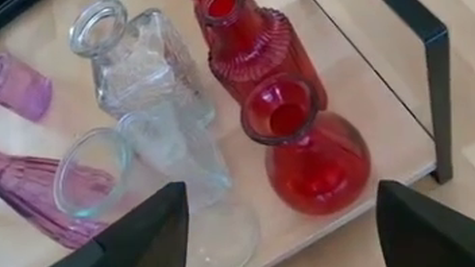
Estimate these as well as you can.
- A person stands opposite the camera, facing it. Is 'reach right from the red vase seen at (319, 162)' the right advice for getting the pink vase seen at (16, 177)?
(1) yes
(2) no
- (1)
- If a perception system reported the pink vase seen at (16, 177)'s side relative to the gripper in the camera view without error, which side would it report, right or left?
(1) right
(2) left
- (2)
